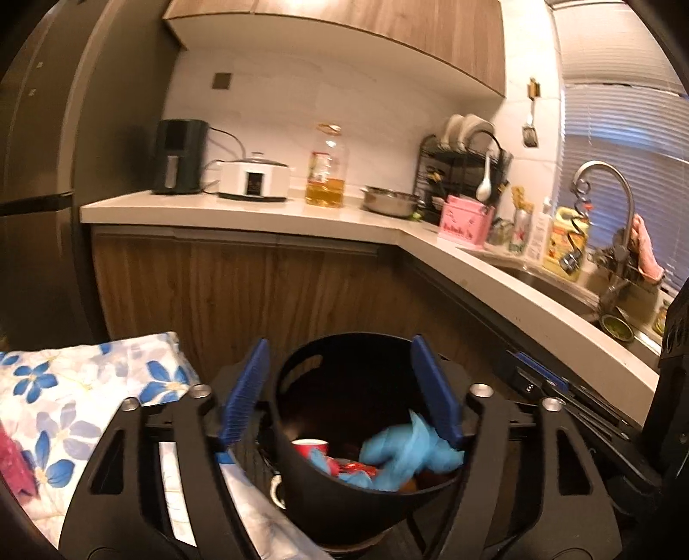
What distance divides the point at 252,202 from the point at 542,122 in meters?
1.198

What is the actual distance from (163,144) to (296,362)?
0.963m

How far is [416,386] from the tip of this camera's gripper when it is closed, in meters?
0.252

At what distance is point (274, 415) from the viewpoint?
7.31 inches

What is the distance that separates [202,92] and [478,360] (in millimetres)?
1441

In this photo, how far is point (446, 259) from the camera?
526 millimetres

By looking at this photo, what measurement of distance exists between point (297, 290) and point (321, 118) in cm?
84.9

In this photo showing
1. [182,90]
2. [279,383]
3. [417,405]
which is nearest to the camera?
[279,383]

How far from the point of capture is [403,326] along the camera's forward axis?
734 mm

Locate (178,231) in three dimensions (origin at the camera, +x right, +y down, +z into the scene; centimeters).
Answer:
(-44.0, -11.6, 60.4)

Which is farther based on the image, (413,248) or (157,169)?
(157,169)

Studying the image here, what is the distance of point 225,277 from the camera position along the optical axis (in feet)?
2.244

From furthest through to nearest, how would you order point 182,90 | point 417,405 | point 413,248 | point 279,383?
point 182,90 > point 413,248 > point 417,405 > point 279,383

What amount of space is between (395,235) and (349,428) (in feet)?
1.781

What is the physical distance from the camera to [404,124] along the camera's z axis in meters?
1.183

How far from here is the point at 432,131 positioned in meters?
1.228

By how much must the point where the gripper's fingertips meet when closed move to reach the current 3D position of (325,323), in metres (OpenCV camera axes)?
(-0.052, 0.120, 0.691)

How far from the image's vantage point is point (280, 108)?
101.6 cm

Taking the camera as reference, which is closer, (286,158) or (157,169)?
(157,169)

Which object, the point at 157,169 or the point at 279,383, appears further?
the point at 157,169

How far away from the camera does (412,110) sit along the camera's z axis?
3.800ft

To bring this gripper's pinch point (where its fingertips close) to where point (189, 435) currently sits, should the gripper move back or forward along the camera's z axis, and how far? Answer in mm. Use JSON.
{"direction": "back", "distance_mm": 76}

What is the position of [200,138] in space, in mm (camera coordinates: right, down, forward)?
(-561, -541, 832)

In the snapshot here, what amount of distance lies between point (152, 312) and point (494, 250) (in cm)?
113.2

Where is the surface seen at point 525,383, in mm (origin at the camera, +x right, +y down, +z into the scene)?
(110, 65, 119)

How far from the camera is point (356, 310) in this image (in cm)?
83.4

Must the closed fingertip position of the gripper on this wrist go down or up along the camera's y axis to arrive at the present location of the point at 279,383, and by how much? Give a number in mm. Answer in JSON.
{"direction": "down", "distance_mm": 73}
